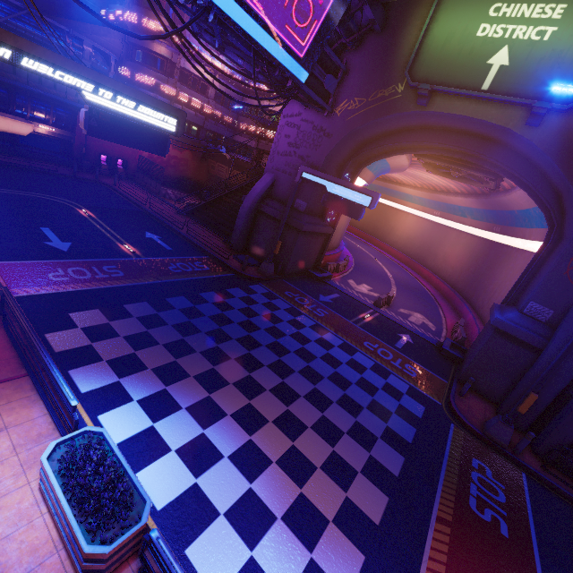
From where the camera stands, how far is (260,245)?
2178cm

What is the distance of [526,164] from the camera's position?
14.9 meters

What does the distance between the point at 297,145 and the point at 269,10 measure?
8566mm

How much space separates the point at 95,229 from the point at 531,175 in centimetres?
2421

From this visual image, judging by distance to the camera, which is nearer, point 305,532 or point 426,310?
point 305,532

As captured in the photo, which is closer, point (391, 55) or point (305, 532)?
point (305, 532)

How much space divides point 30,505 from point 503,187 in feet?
102

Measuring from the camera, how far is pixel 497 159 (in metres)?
15.6

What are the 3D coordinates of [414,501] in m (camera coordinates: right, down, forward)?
(3.54, 5.97, 7.95)

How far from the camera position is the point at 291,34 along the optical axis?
41.0ft

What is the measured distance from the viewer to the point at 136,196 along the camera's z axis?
26.2 meters

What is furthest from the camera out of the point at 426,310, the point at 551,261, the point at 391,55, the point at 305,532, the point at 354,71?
the point at 426,310

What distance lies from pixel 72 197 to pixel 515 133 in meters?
27.0

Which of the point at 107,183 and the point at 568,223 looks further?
the point at 107,183

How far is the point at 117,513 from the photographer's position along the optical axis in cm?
475

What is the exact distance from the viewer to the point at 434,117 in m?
15.5

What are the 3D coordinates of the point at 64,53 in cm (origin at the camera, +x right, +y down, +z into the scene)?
(-1773, -1866, 2292)

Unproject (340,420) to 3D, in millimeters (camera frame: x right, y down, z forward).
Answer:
(1852, 4577, 9797)

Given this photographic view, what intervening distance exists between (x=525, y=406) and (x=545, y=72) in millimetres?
13569

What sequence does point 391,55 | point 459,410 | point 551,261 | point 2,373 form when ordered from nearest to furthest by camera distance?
point 2,373
point 459,410
point 551,261
point 391,55

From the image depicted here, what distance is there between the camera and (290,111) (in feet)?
64.3

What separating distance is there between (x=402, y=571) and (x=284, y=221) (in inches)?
639

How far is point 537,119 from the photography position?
486 inches
